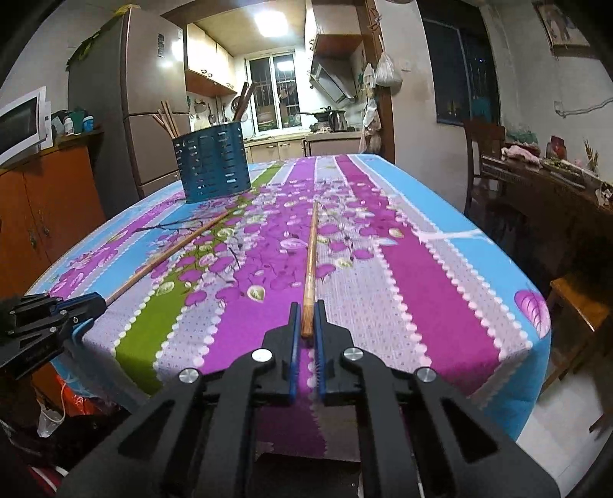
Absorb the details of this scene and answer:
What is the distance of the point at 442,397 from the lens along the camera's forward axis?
53 mm

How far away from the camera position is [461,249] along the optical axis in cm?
18.7

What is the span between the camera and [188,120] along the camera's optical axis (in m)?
1.180

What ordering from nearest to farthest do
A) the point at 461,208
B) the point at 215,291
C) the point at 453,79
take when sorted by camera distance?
the point at 215,291 → the point at 453,79 → the point at 461,208

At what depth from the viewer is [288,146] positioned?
2960 millimetres

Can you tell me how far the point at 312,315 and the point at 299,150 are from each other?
125.33 inches

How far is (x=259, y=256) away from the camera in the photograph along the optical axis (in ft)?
0.703

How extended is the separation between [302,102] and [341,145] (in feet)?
6.905

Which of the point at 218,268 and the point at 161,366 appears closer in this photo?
the point at 161,366

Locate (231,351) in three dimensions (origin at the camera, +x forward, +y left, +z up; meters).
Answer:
(0.122, 0.044, -0.057)

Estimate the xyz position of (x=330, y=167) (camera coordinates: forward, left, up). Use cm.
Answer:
(55.6, -5.6, 21.2)

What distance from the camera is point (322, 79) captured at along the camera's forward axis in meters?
2.208

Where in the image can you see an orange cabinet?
(46,207)

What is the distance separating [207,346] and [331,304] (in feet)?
0.273

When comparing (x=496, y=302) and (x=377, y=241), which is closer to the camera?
(x=496, y=302)

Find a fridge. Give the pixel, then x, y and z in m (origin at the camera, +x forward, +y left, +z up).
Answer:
(149,95), at (0.779, 0.799, 0.796)

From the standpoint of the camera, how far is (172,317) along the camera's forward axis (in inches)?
5.88

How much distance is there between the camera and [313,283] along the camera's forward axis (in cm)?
16.5

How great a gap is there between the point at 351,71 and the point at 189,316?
102.77 inches
